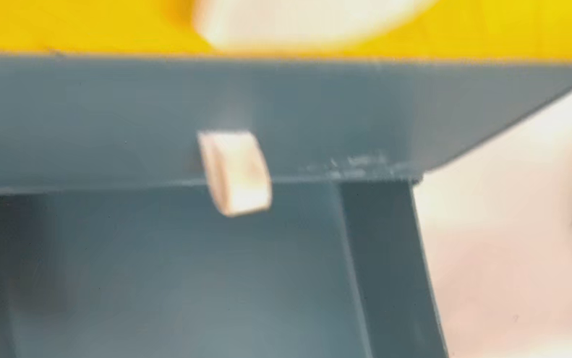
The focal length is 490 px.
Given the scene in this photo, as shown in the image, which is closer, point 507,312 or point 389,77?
point 389,77

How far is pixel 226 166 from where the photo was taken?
0.409ft

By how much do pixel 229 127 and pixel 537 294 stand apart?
276 mm

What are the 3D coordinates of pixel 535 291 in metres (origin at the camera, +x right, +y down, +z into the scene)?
(0.151, 0.069, 0.332)

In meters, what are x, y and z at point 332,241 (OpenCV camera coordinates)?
(0.025, 0.035, 0.281)

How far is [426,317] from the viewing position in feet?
0.770

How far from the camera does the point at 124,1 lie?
7.5 cm

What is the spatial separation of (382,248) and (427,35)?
0.167 metres

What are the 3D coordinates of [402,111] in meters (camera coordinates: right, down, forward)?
(0.029, -0.015, 0.144)

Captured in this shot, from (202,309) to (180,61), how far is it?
171mm

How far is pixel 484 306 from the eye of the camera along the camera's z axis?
0.315m

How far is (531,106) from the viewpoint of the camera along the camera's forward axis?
0.162m

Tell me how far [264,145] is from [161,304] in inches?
4.82

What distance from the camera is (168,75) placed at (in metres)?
0.095

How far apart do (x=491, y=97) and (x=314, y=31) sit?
0.254 feet

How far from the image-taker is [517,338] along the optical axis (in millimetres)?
317

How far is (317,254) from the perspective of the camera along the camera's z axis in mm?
275

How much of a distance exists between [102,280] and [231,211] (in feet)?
0.431

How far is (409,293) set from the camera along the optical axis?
0.800ft
